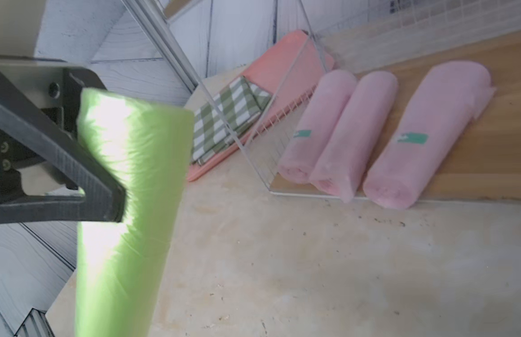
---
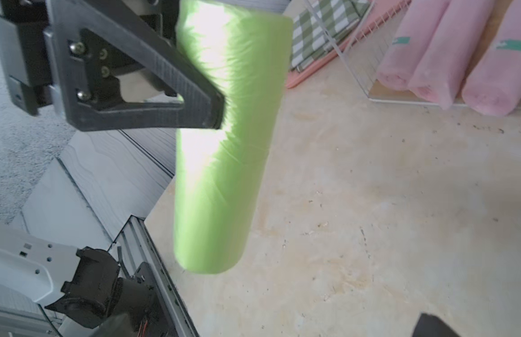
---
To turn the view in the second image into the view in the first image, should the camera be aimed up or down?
up
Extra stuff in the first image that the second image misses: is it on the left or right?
right
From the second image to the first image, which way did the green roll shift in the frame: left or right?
left
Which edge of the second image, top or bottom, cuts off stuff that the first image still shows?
top
